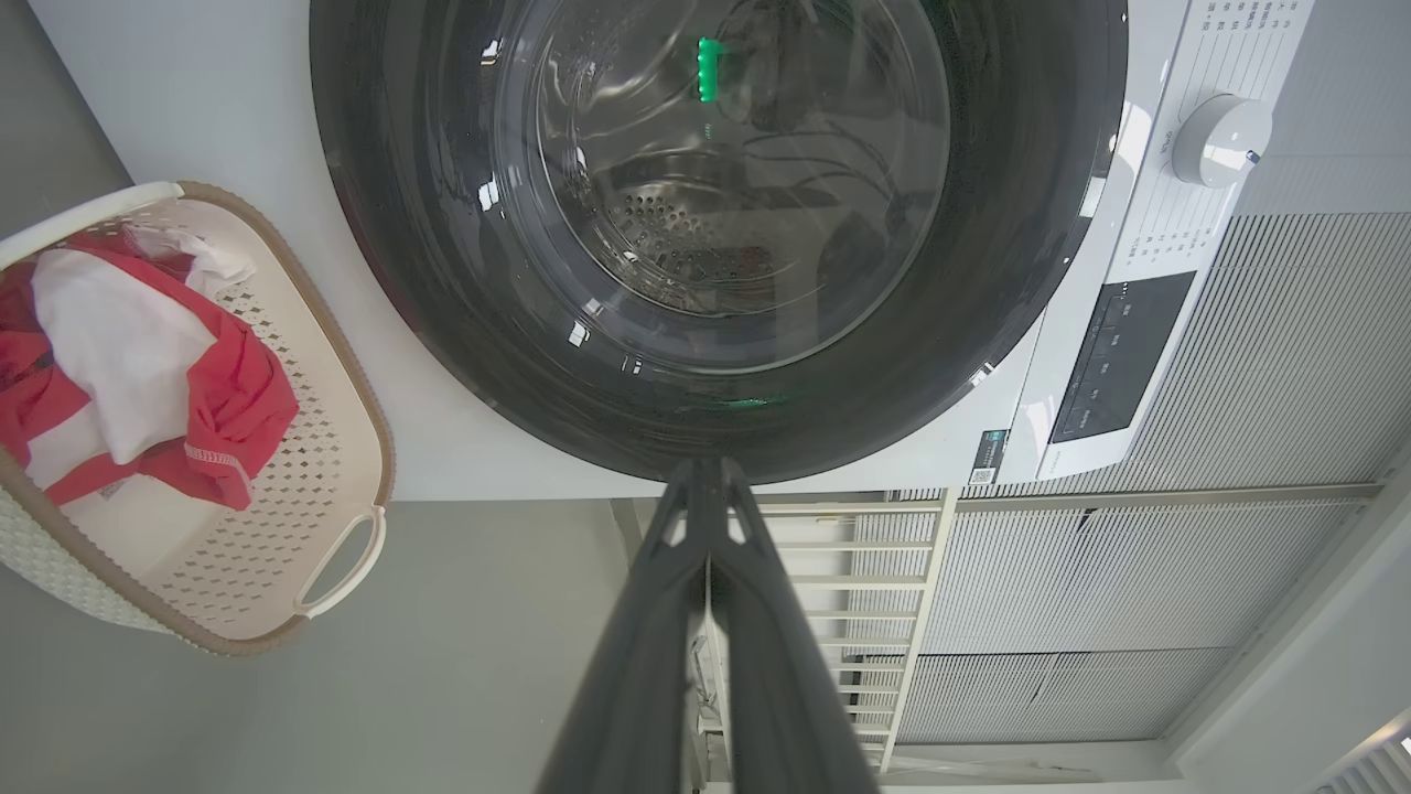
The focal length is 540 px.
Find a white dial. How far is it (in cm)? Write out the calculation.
Pixel: (1221, 139)
Edges: (1210, 187), (1233, 95)
Apparent size = sqrt((1233 - 1210)^2 + (187 - 95)^2) = 95 px
True size: about 5.9 cm
Distance from the camera = focal length * true size / apparent size = 540 * 5.9 / 95 = 33.5 cm
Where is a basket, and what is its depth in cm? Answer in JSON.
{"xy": [183, 566], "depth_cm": 44.0}
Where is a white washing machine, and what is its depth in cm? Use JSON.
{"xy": [796, 235], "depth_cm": 43.8}
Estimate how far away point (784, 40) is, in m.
0.355
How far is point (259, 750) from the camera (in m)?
0.538
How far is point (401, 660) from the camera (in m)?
0.777
